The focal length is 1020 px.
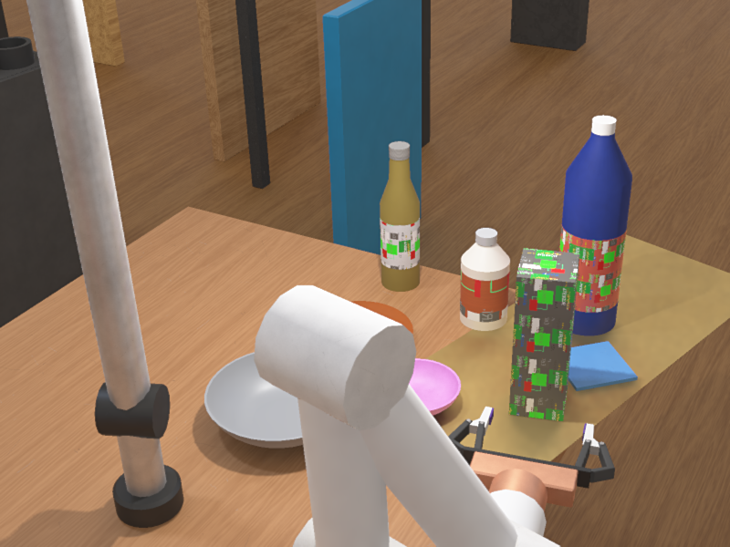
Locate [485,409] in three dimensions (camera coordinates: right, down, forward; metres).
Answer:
(0.138, 0.156, 1.161)

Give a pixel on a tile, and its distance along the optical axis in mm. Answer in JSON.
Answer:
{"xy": [598, 366], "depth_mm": 1377}

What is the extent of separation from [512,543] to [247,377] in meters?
0.527

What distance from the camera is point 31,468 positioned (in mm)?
1239

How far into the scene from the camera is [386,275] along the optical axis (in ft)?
5.137

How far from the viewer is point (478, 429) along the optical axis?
1.125m

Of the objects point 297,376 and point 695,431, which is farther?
point 695,431

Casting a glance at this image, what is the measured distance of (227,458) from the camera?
124.5 cm

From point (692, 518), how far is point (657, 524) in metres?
0.073

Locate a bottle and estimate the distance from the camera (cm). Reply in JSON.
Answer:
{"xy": [400, 224], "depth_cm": 151.0}

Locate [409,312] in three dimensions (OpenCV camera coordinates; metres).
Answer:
(0.066, 0.058, 1.518)

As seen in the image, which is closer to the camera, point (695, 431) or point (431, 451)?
point (431, 451)

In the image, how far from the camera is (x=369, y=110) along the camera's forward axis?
2.663 metres

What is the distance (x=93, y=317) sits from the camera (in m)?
1.024

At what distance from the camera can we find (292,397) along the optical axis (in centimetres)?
133.8

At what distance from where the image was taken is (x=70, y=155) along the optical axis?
922mm

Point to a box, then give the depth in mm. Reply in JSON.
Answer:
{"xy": [543, 333], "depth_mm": 1228}

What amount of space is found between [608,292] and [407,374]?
686 millimetres

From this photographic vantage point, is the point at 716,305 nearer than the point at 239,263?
Yes

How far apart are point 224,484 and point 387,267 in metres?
0.481
